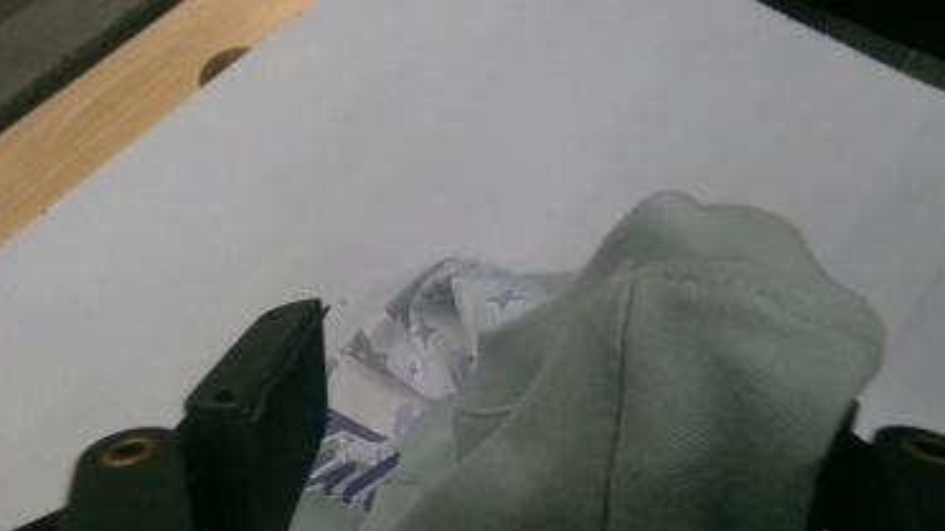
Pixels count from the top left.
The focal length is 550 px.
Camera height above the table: 26 cm
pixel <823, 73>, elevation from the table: 0 cm
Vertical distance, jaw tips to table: 16 cm
